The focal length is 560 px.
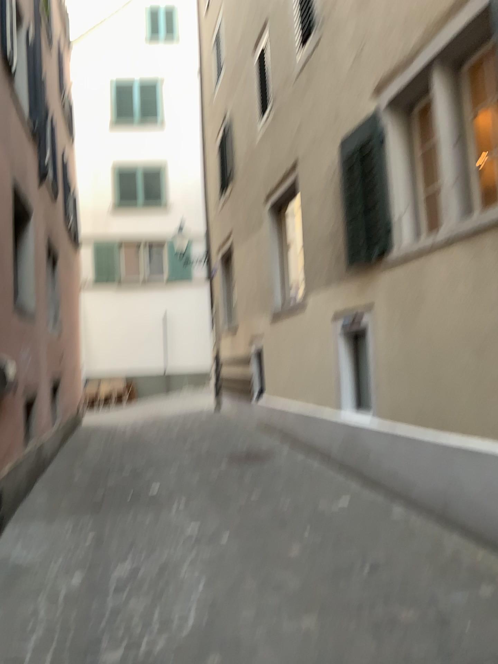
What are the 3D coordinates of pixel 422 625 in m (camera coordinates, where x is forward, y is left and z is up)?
(2.89, -0.90, -1.53)

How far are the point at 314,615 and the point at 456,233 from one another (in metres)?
2.90

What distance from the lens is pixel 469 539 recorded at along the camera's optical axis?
13.2ft

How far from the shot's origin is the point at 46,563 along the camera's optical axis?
13.0 feet

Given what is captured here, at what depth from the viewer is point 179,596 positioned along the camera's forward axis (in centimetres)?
337

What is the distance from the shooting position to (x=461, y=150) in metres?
4.50

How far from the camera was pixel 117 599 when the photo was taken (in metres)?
3.38

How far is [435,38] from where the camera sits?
4.32 metres

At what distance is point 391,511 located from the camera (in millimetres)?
4742

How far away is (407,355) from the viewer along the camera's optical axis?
500 centimetres

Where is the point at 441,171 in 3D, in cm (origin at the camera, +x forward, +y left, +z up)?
(459, -157, 131)

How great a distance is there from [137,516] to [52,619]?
1.80 m

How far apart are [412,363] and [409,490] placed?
1.12 m

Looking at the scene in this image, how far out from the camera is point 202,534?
4.42 metres

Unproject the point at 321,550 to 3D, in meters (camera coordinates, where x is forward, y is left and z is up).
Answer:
(3.95, -0.51, -1.56)
